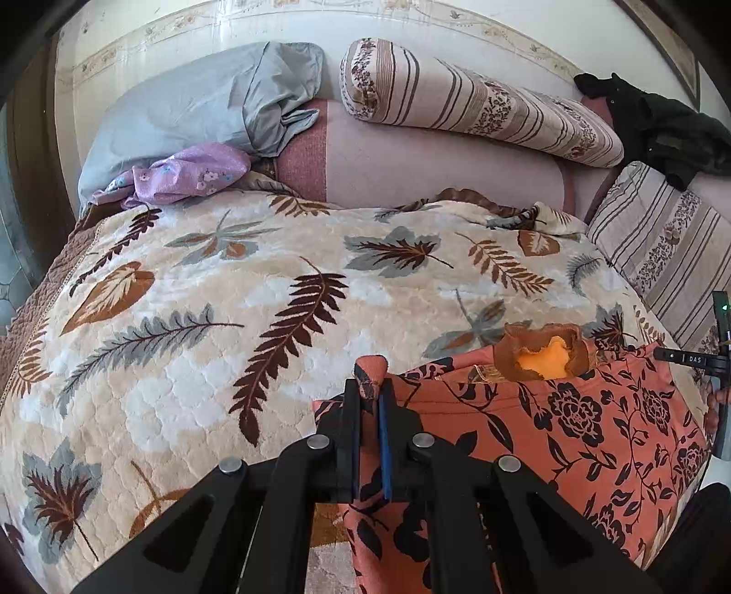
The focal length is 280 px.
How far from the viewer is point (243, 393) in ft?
0.71

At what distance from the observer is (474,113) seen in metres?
0.40

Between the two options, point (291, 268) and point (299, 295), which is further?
point (291, 268)

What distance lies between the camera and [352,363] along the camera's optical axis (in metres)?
0.26

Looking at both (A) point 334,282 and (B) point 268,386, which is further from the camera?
(A) point 334,282

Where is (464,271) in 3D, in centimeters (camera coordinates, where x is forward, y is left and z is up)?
(38.5, -14.5, 6.2)

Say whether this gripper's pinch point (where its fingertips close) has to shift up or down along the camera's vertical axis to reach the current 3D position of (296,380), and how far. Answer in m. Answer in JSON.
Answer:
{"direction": "down", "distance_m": 0.023}

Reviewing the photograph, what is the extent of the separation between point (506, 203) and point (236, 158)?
573 millimetres

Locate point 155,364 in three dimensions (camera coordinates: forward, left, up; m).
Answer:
(0.216, 0.205, -0.049)

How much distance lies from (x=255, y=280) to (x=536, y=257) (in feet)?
1.60

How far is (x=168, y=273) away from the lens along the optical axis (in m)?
0.31

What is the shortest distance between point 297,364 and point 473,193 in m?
0.48

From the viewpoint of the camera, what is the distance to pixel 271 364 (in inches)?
9.56

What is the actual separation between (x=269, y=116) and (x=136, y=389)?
0.50 meters

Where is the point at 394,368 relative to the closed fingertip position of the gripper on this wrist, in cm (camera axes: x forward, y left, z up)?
(12.8, -2.8, -1.5)

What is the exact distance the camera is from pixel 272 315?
0.28 meters

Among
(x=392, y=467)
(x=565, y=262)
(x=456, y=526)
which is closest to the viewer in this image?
(x=456, y=526)

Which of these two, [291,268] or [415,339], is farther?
[291,268]

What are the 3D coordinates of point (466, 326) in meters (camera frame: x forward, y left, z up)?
(0.309, -0.118, -0.014)

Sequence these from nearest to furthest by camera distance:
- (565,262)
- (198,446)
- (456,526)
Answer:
(456,526), (198,446), (565,262)

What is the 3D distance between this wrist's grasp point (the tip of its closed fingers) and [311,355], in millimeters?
136

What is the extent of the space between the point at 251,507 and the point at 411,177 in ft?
1.88

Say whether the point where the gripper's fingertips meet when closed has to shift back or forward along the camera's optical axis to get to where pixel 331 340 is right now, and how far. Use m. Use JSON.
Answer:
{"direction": "forward", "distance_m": 0.142}

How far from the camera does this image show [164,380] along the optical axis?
0.21m

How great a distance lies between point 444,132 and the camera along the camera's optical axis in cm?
48.1

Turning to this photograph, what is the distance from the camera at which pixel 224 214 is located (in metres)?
0.41

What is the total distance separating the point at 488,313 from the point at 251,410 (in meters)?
0.29
